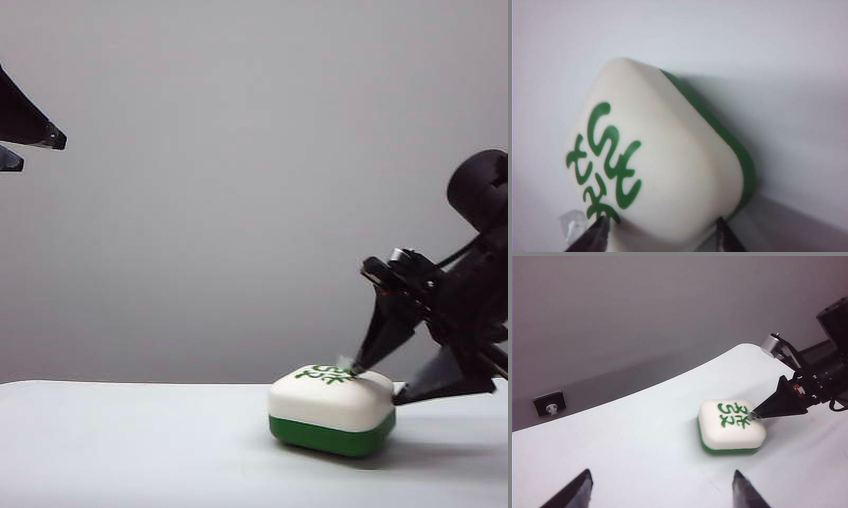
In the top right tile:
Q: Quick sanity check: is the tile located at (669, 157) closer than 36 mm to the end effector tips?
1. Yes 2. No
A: 1
